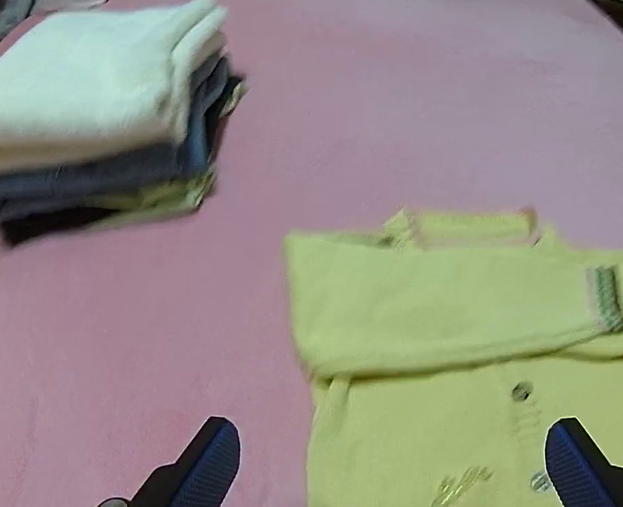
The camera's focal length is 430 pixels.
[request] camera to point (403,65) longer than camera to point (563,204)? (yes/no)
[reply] Yes.
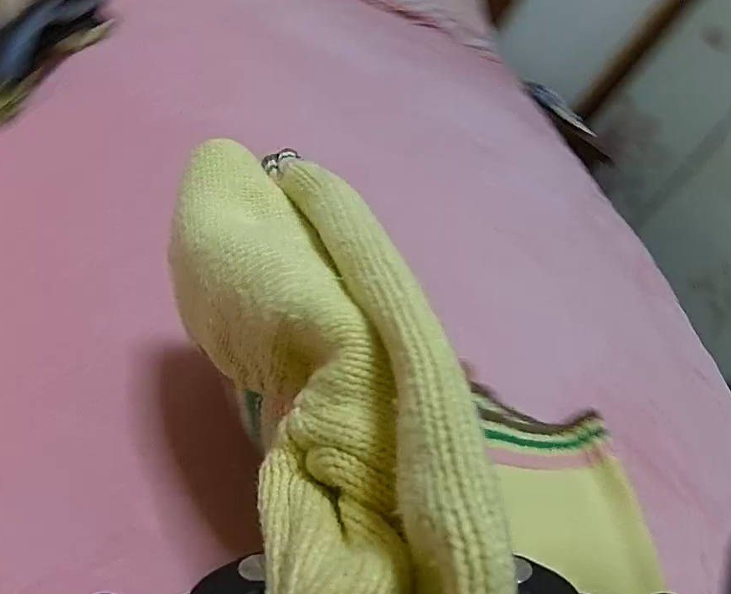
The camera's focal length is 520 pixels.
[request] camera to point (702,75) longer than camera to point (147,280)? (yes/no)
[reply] Yes.
